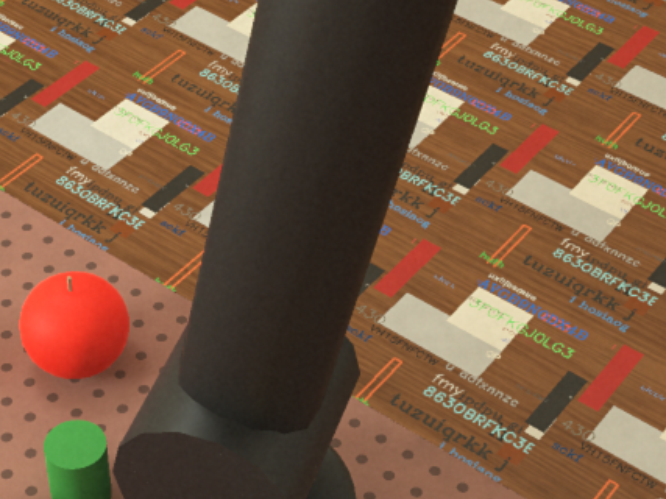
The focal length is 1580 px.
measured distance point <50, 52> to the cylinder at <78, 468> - 144 cm
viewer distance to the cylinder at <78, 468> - 82 cm
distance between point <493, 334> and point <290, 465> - 112 cm
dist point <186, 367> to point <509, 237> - 125 cm
